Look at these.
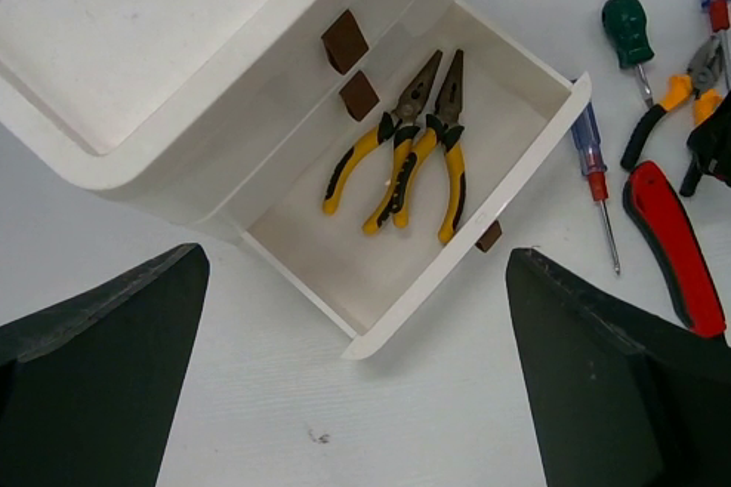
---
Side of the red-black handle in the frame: right.
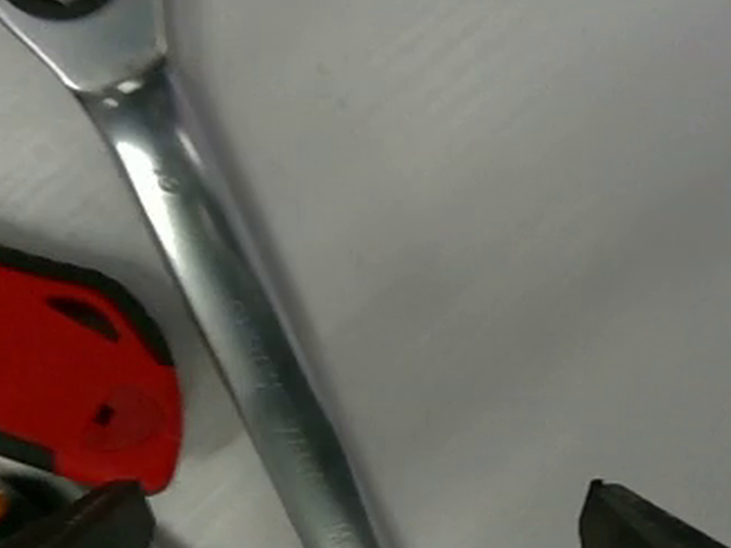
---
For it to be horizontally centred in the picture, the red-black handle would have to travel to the right.
